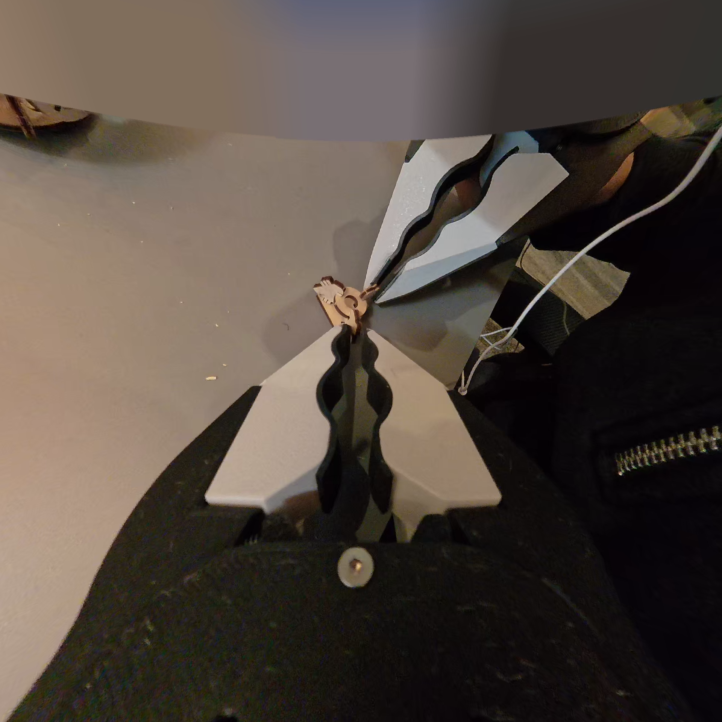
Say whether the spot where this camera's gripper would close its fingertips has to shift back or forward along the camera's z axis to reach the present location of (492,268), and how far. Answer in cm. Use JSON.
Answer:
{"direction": "forward", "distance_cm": 8.6}

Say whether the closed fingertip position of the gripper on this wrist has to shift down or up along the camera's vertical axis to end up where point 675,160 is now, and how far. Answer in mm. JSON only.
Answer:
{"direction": "up", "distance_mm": 112}

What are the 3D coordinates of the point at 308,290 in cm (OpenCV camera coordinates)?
(-2.8, -3.8, 16.3)

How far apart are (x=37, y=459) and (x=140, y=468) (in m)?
0.03

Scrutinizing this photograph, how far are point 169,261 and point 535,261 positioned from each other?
1.78 metres

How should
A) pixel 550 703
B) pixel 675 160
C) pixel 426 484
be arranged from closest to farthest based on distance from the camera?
pixel 550 703, pixel 426 484, pixel 675 160

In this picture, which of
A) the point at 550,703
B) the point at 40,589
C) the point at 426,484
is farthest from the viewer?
the point at 40,589

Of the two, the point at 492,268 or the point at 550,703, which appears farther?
the point at 492,268

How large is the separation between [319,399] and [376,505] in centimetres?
7.4

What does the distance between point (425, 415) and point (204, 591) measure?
6.1 centimetres

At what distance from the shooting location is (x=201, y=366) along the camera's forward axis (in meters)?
0.13

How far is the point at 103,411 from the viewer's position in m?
0.11

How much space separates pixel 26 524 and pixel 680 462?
0.22m

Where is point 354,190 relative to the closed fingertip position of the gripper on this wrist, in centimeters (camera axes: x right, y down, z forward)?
(-0.5, -10.0, 5.0)

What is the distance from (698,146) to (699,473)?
21.7 cm

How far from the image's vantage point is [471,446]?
0.08m

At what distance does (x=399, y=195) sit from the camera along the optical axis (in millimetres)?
148

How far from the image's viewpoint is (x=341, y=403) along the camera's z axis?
14.9 centimetres

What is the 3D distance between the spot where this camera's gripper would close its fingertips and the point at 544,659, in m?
0.13

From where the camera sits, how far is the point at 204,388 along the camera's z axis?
4.96 inches

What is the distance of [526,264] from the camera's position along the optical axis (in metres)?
1.50

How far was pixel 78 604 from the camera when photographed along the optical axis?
0.302 feet

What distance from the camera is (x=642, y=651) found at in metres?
0.04

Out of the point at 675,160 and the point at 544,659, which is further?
the point at 675,160

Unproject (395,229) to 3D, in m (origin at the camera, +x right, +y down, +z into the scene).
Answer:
(0.017, -0.065, 0.150)

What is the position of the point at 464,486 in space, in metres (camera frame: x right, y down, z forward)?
(0.023, 0.028, 0.067)
